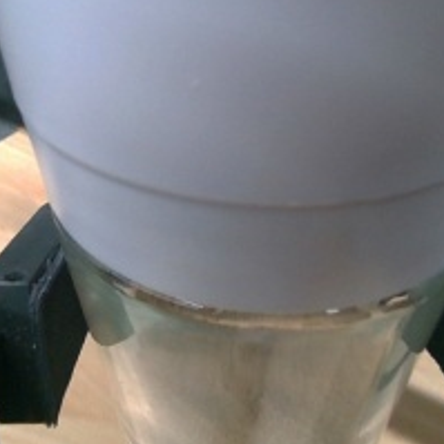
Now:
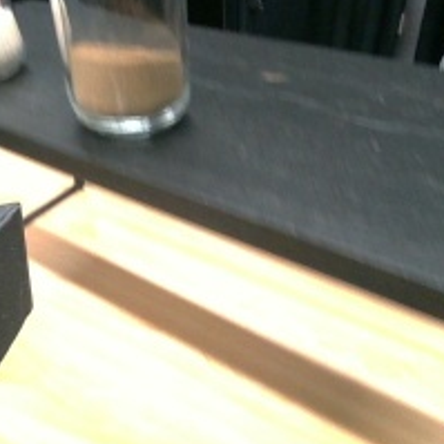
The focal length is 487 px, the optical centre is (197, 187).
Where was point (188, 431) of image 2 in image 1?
out of view
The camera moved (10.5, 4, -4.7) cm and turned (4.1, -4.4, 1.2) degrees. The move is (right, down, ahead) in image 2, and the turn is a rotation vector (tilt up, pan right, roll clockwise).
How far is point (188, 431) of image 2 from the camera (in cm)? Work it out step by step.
In image 1: out of view, so can't triangulate
Depth ~ 31.3 cm
